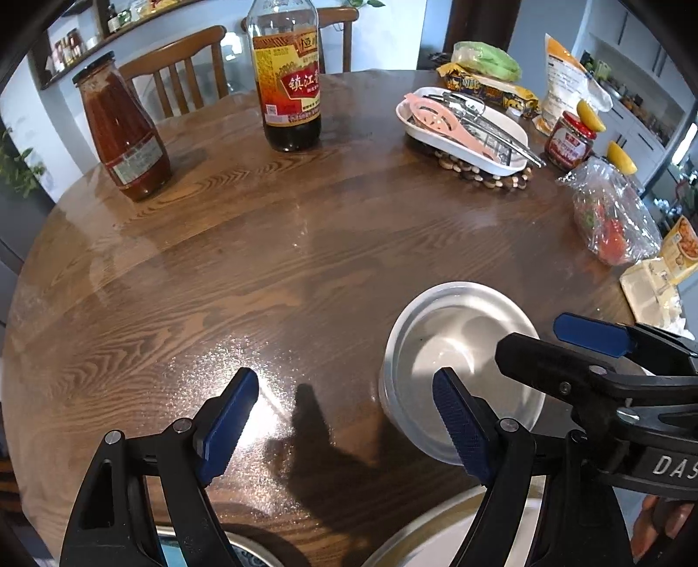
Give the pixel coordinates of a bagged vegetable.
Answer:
(615, 217)

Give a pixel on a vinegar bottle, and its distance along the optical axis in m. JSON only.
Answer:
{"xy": [289, 73], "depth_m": 0.169}

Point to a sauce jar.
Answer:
[124, 130]

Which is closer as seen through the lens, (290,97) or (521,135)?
(290,97)

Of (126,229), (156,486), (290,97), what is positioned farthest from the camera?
(126,229)

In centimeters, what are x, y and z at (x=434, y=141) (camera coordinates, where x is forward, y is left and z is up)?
(21.5, -8.4, 15.0)

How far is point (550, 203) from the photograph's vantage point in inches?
9.76

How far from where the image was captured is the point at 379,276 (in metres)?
0.19

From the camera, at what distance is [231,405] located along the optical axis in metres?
0.09

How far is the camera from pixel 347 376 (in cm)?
16.3

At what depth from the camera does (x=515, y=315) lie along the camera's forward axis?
117 mm

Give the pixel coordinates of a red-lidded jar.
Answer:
(569, 139)

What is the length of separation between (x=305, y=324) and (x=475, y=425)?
12.8 centimetres

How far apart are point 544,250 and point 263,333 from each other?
26.7 centimetres

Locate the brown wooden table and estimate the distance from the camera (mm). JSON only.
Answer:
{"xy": [284, 271], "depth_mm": 194}

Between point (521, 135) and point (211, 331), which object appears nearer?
point (211, 331)

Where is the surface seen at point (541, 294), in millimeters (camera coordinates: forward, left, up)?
(192, -171, 3)

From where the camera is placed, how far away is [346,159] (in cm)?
25.3

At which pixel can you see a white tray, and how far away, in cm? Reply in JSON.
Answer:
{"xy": [462, 127], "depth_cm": 22.0}

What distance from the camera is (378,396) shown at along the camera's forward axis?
159 millimetres

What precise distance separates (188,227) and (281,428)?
192mm

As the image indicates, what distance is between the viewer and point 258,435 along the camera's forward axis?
0.476ft

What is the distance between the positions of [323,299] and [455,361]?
9.8 cm
